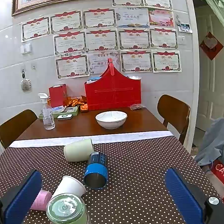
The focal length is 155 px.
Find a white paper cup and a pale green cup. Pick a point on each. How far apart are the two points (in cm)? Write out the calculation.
White paper cup: at (69, 187), depth: about 36.1 cm
Pale green cup: at (78, 149), depth: about 53.1 cm
Difference across the image: about 7.0 cm
Depth difference = 53.1 - 36.1 = 17.0 cm
Total distance = sqrt(difference across the image^2 + depth difference^2) = sqrt(7.0^2 + 17.0^2) = 18.4 cm
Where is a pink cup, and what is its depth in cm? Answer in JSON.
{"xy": [41, 199], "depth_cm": 33.4}
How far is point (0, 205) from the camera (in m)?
0.061
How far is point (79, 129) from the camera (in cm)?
83.4
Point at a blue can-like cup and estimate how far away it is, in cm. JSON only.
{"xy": [96, 170], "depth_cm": 41.3}
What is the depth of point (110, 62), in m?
1.037
